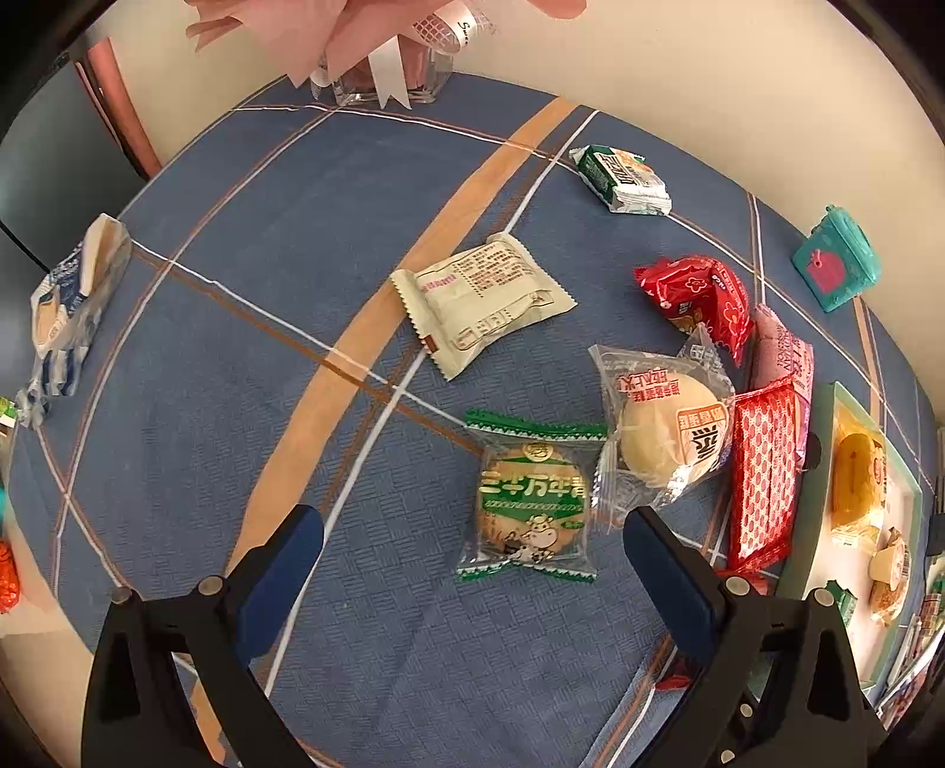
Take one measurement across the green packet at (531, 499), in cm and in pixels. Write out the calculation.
Actual size ≈ 6.5 cm
Edge pixels: (528, 568), (536, 422)
Size in the image = √((536 - 528)² + (568 - 422)²) = 146 px
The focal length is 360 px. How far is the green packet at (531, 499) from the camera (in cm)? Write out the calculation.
Distance from the camera = focal length × actual size / size in the image = 360 × 6.5 / 146 = 16.0 cm
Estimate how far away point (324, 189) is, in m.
0.22
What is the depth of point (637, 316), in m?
0.20
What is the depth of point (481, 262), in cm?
18.4
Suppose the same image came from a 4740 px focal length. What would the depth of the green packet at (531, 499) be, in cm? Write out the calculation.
Distance from the camera = focal length × actual size / size in the image = 4740 × 6.5 / 146 = 211.0 cm
